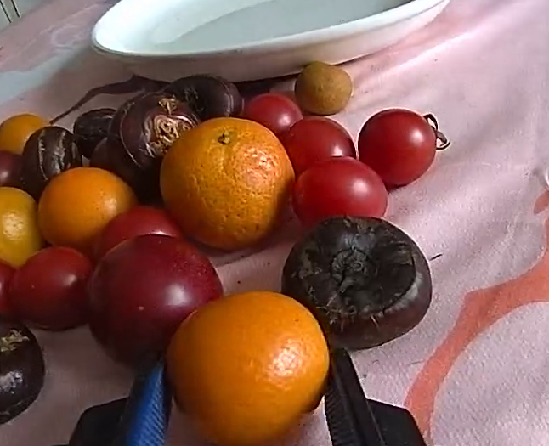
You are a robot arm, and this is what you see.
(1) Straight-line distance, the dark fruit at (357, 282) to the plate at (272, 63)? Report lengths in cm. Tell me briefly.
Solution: My estimate is 14.1 centimetres.
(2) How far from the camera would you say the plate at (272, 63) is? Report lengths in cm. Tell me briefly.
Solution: The depth is 24.3 centimetres.
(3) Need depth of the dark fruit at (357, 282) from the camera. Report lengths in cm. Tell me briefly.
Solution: I'd say 13.9 centimetres.
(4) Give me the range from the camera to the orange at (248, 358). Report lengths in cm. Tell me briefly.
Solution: Estimated at 10.6 centimetres.
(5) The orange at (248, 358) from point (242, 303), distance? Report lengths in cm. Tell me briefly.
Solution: Approximately 1.4 centimetres.
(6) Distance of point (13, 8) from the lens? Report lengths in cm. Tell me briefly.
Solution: 140.5 centimetres.
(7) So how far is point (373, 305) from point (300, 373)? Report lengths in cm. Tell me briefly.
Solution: About 3.6 centimetres.
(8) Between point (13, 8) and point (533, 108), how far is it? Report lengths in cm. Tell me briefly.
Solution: roughly 163.6 centimetres
